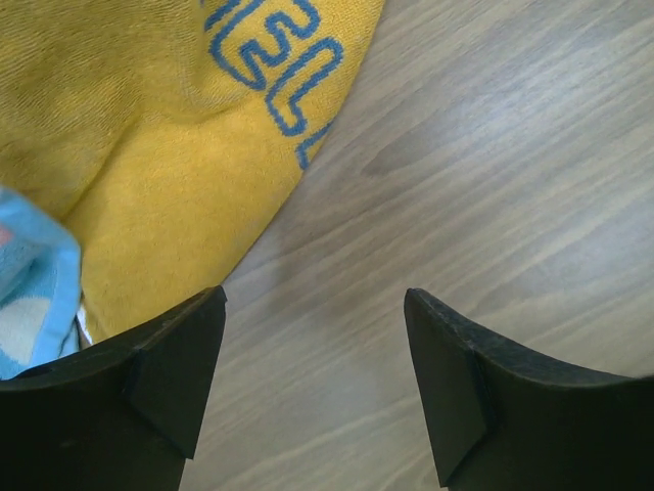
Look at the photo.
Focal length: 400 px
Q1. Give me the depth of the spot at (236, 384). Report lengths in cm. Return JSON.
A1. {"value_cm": 23.3}

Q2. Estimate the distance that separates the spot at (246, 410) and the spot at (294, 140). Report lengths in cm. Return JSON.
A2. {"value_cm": 15.7}

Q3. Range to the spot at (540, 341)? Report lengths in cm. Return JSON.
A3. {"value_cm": 21.8}

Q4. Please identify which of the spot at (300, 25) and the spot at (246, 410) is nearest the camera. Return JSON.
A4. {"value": "spot at (300, 25)"}

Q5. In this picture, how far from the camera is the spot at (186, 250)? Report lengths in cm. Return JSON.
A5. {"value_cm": 20.3}

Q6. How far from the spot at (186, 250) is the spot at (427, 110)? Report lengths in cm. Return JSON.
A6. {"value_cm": 14.2}

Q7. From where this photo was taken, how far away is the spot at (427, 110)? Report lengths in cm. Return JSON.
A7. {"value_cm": 20.3}

